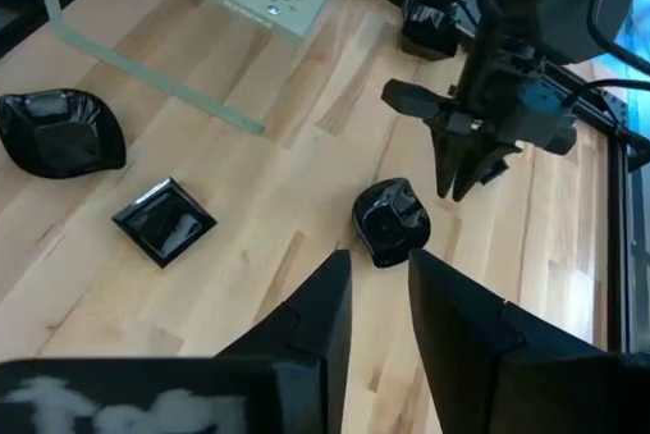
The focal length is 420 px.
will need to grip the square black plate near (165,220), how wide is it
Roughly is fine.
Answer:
6 centimeters
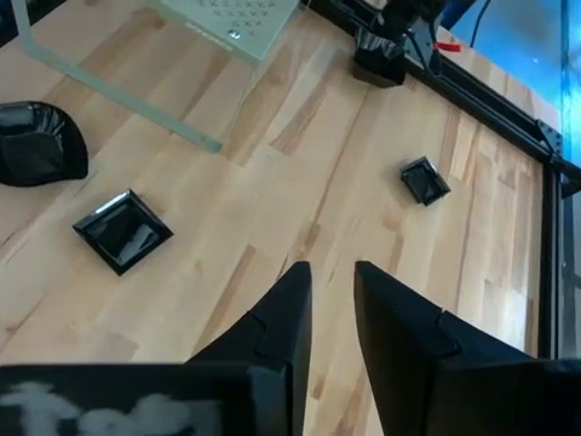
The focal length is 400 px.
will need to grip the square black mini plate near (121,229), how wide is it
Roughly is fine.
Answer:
6 centimeters
